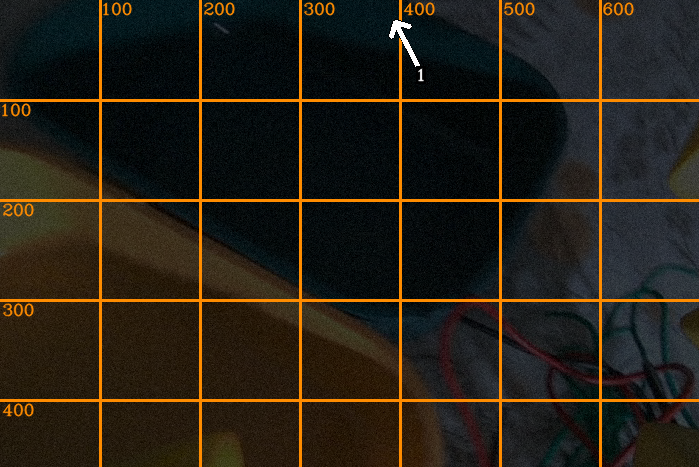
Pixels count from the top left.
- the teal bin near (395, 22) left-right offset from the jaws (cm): left by 2.0
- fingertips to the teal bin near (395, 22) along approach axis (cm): 24.9
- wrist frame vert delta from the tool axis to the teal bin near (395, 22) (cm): up by 5.6
